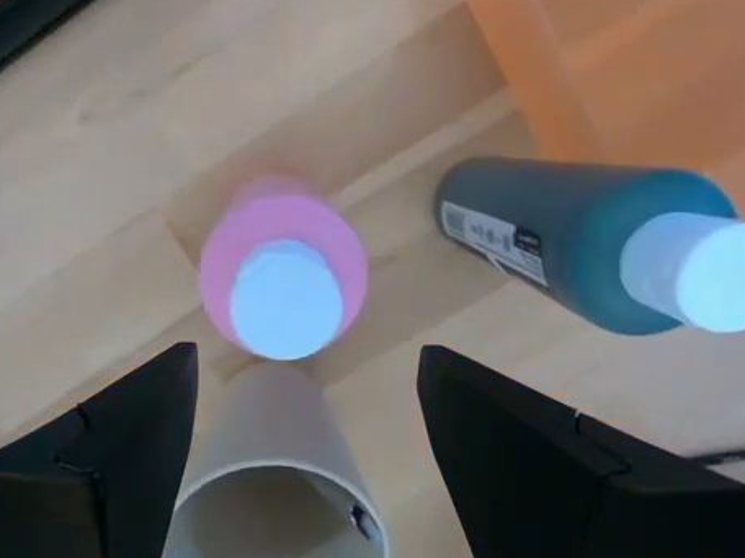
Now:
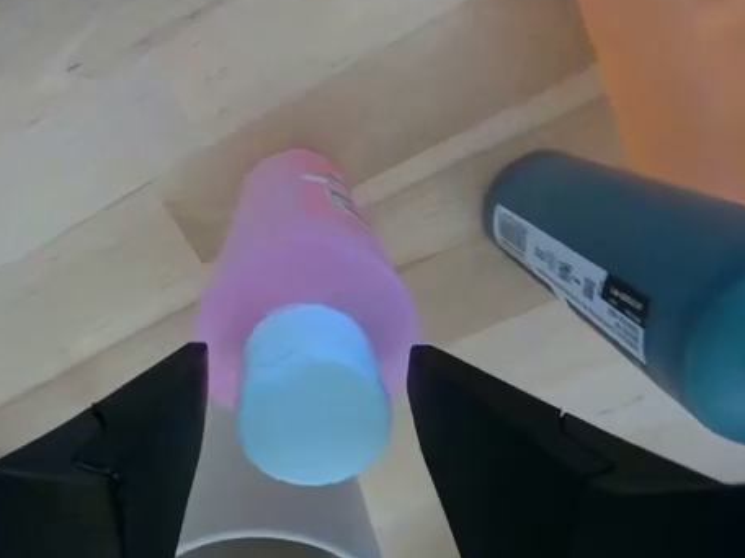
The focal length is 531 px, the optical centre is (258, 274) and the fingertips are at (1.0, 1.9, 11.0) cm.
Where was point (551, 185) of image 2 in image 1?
[479, 176]
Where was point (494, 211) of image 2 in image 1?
[441, 207]
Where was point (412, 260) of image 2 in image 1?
[381, 256]
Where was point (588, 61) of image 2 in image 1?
[501, 84]
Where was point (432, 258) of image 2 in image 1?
[398, 256]
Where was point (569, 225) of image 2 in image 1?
[490, 201]
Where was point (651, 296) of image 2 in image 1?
[542, 232]
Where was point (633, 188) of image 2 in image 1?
[533, 166]
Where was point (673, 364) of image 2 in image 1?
[562, 278]
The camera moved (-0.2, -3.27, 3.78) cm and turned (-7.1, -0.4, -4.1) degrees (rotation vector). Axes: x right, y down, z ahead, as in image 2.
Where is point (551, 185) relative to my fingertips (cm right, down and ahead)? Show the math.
Same point in image 1: (479, 176)
Lens distortion: small
Corrected for the turn = (479, 176) rotated by (7.1, 0.4, 4.1) degrees = (499, 123)
Disparity in y = 123 − 185 = -62 px
Pixels from centre = 123 − 274 = -151 px
Depth = (focal length × move down − pixels from centre × move ahead) ÷ disparity = (531 × (-3.27) − (-151) × 3.78) ÷ (-62) = (-1736.37 − (-570.78)) ÷ (-62) = -1165.59 ÷ (-62) = 18.8 cm
Right of the camera = (x − centre x) × depth ÷ focal length = (551 − 258) × 18.8 ÷ 531 = 10.4 cm
Down from the camera = (y − centre y) × depth ÷ focal length = (185 − 274) × 18.8 ÷ 531 = -3.2 cm
Offset = (right, down, depth) − fingertips = (10.4, -3.2, 18.8) − (1.0, 1.9, 11.0) = (9.4, -5.1, 7.8) cm
Between the fingers? no
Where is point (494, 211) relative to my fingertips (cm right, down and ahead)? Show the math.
Same point in image 1: (441, 207)
Lens distortion: small
Corrected for the turn = (441, 207) rotated by (7.1, 0.4, 4.1) degrees = (456, 152)
Disparity in y = 152 − 211 = -59 px
Pixels from centre = 152 − 274 = -122 px
Depth = (focal length × move down − pixels from centre × move ahead) ÷ disparity = (531 × (-3.27) − (-122) × 3.78) ÷ (-59) = (-1736.37 − (-461.16)) ÷ (-59) = -1275.21 ÷ (-59) = 21.6 cm
Right of the camera = (x − centre x) × depth ÷ focal length = (494 − 258) × 21.6 ÷ 531 = 9.6 cm
Down from the camera = (y − centre y) × depth ÷ focal length = (211 − 274) × 21.6 ÷ 531 = -2.6 cm
Offset = (right, down, depth) − fingertips = (9.6, -2.6, 21.6) − (1.0, 1.9, 11.0) = (8.6, -4.5, 10.6) cm
Between the fingers? no
